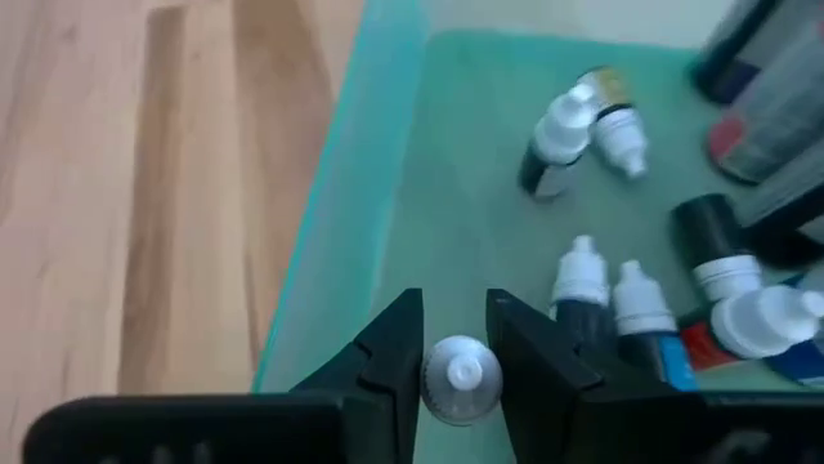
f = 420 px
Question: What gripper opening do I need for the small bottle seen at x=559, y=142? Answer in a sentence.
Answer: To grasp the small bottle seen at x=559, y=142, the gripper must open about 0.7 inches.

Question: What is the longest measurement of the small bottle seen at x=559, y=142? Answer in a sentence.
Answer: From one end to the other, the small bottle seen at x=559, y=142 is roughly 1.8 inches.

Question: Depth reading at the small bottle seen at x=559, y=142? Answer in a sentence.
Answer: As far as I can tell, the small bottle seen at x=559, y=142 is 5.6 inches from the camera.

